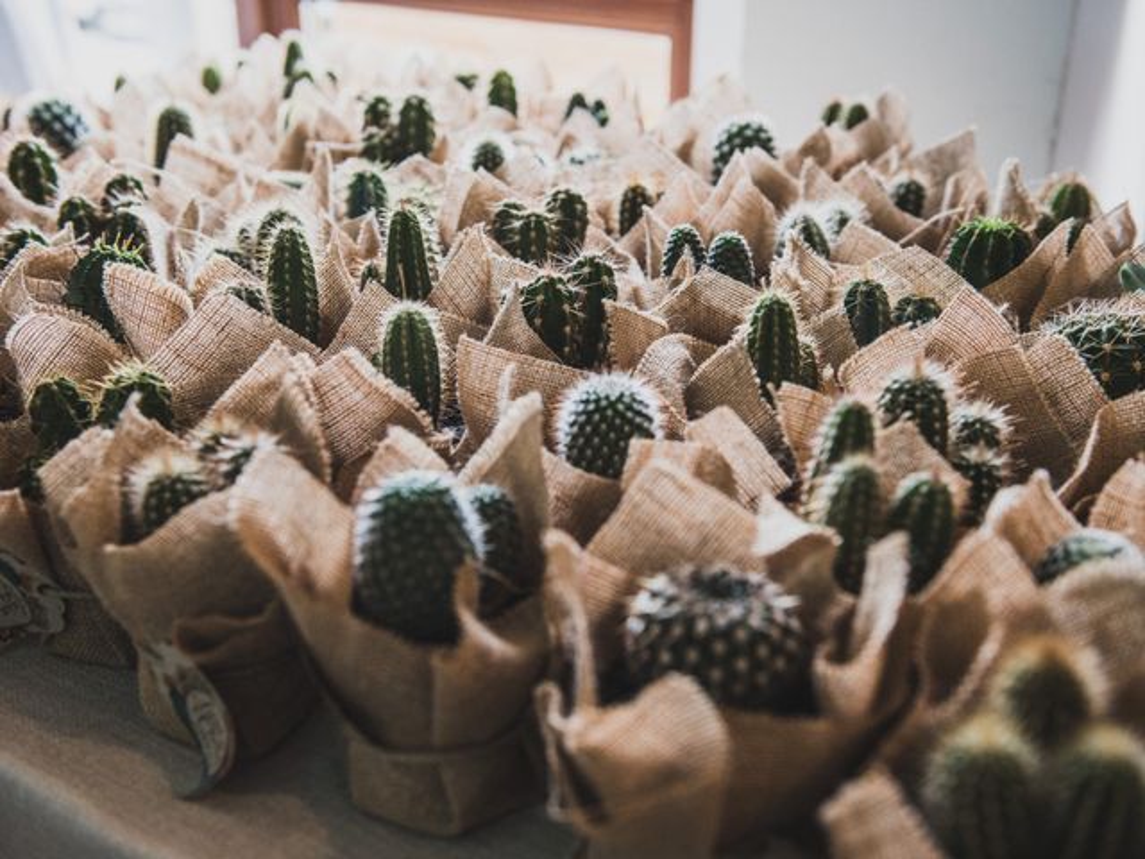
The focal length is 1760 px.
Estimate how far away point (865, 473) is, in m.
0.52
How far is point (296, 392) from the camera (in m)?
0.56
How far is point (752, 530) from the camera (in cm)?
50.0
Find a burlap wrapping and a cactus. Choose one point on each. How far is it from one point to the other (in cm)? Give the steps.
Burlap wrapping: at (403, 686), depth ≈ 48.4 cm
Cactus: at (720, 636), depth ≈ 45.8 cm
Offset in the image plane ≈ 8.7 cm
Depth offset = 48.4 − 45.8 = 2.6 cm
Straight-line distance = √(offset in the image plane² + depth offset²) = √(8.7² + 2.6²) = 9.1 cm
